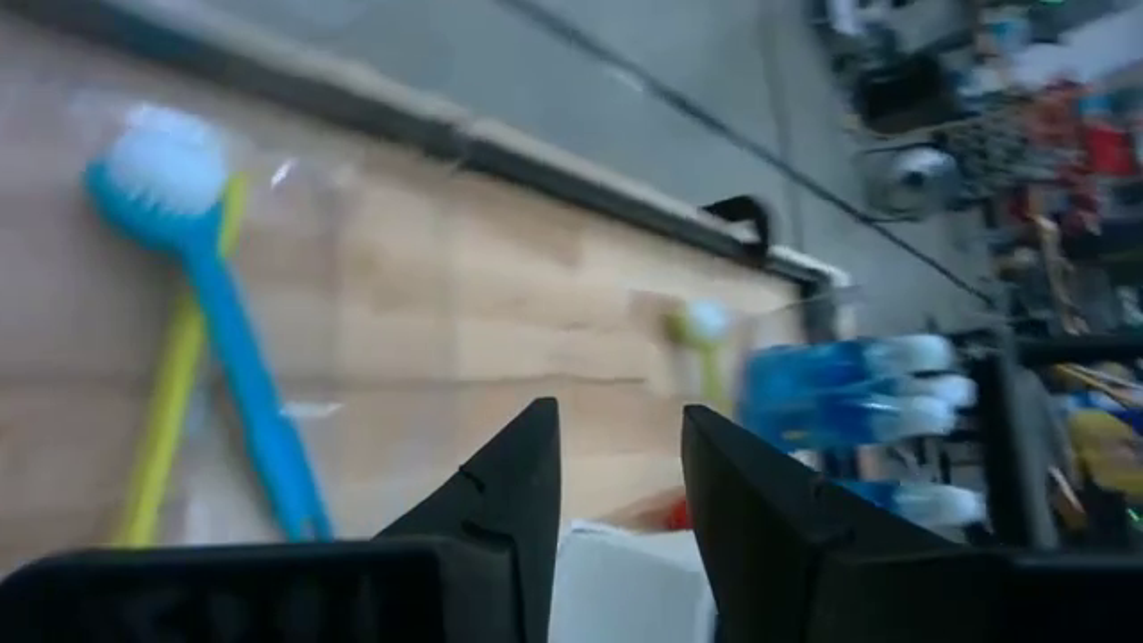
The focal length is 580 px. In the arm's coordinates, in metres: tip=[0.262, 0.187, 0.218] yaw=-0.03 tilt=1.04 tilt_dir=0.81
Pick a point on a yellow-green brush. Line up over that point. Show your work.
Yellow-green brush: pixel (702, 331)
Where the gripper would land: (226, 486)
Gap right in the image ≈ 0.322 m
Gap up in the image ≈ 0.142 m
Image right, in the arm's axes = (cos(yaw), sin(yaw)) = (cos(-0.03), sin(-0.03)) = (1.000, -0.030)
Image up, in the arm's axes = (-sin(yaw), cos(yaw)) = (0.030, 1.000)
Move = gap right * image right + gap up * image up = 0.322 * (1.000, -0.030) + 0.142 * (0.030, 1.000) = (0.326, 0.132) m
New position = tip + move = (0.262, 0.187) + (0.326, 0.132) = (0.588, 0.319) m
Distance to move = sqrt(0.326^2 + 0.132^2) = 0.352 m
Lined up before moving (within 0.02 m)? 0.352 >= 0.02, so no
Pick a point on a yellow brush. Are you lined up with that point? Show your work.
Yellow brush: pixel (165, 420)
Where the gripper would land: (226, 486)
Gap right in the image ≈ -0.028 m
Gap up in the image ≈ 0.024 m
Image right, in the arm's axes = (cos(yaw), sin(yaw)) = (cos(-0.03), sin(-0.03)) = (1.000, -0.030)
Image up, in the arm's axes = (-sin(yaw), cos(yaw)) = (0.030, 1.000)
Move = gap right * image right + gap up * image up = -0.028 * (1.000, -0.030) + 0.024 * (0.030, 1.000) = (-0.027, 0.025) m
New position = tip + move = (0.262, 0.187) + (-0.027, 0.025) = (0.235, 0.212) m
Distance to move = sqrt((-0.027)^2 + 0.025^2) = 0.037 m
Lined up (within 0.02 m)? 0.037 >= 0.02, so no
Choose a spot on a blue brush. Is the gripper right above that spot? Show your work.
Blue brush: pixel (225, 340)
Where the gripper would land: (226, 486)
Gap right in the image ≈ -0.015 m
Gap up in the image ≈ 0.060 m
Image right, in the arm's axes = (cos(yaw), sin(yaw)) = (cos(-0.03), sin(-0.03)) = (1.000, -0.030)
Image up, in the arm's axes = (-sin(yaw), cos(yaw)) = (0.030, 1.000)
Move = gap right * image right + gap up * image up = -0.015 * (1.000, -0.030) + 0.060 * (0.030, 1.000) = (-0.013, 0.060) m
New position = tip + move = (0.262, 0.187) + (-0.013, 0.060) = (0.249, 0.247) m
Distance to move = sqrt((-0.013)^2 + 0.060^2) = 0.061 m
Lined up (within 0.02 m)? 0.061 >= 0.02, so no
